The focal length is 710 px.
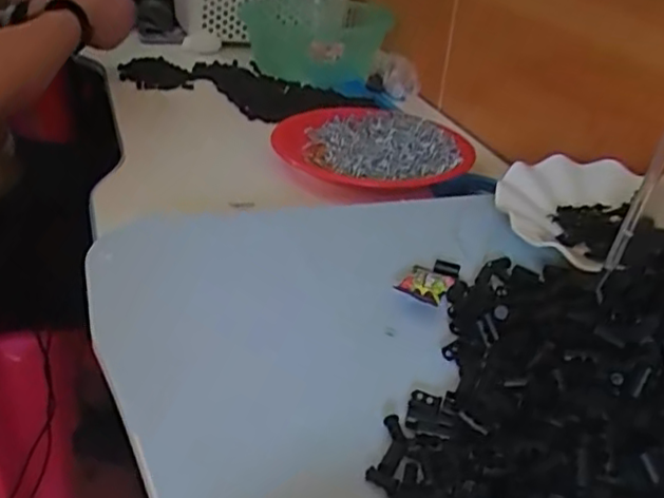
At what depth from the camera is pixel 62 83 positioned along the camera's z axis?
111.1cm

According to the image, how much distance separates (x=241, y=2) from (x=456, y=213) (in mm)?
922

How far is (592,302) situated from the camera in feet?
1.416

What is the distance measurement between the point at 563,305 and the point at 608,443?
0.329 ft

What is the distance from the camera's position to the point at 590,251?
52.2 centimetres

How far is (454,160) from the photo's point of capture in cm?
80.1

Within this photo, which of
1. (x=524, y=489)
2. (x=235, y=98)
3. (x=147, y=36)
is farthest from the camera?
(x=147, y=36)

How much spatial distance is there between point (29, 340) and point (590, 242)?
2.182 feet

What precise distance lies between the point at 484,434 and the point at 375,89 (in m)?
0.774

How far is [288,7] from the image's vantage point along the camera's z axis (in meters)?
1.266

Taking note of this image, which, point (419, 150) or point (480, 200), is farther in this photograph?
point (419, 150)

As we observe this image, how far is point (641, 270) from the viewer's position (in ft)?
1.395

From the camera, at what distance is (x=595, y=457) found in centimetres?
34.5

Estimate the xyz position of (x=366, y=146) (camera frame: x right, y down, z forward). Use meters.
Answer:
(0.041, -0.120, 0.828)

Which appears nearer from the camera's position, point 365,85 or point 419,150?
point 419,150

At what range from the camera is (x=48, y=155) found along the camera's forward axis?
110.1cm

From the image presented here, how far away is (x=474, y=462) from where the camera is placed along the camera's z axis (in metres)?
0.345

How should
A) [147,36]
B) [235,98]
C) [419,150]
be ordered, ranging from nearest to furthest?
[419,150], [235,98], [147,36]

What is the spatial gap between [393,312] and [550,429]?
0.156 m

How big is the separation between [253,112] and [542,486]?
0.721 m

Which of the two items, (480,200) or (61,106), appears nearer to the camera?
(480,200)

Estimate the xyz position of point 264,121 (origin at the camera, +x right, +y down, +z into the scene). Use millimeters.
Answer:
(-89, -167, 936)

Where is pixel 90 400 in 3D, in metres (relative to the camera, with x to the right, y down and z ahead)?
(-0.393, 0.246, 1.156)
